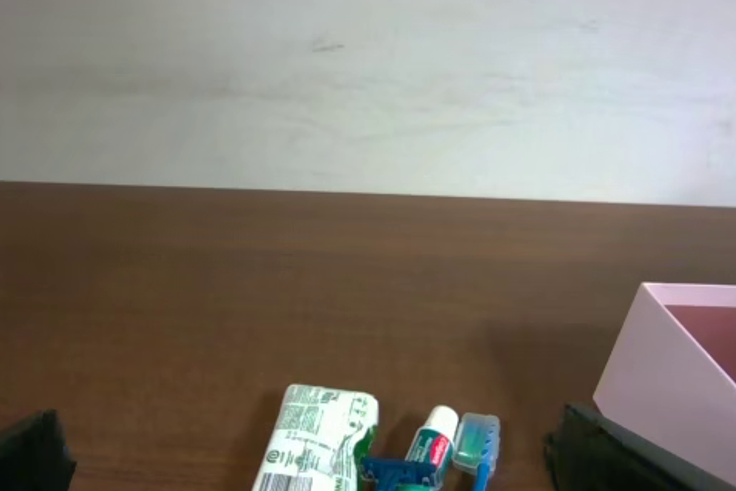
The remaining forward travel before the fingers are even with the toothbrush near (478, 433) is 0.143 m.
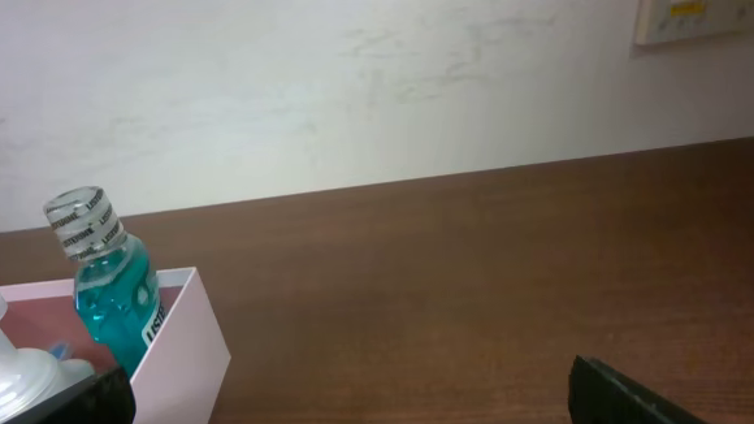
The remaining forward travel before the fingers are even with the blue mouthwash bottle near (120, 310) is 0.120 m.
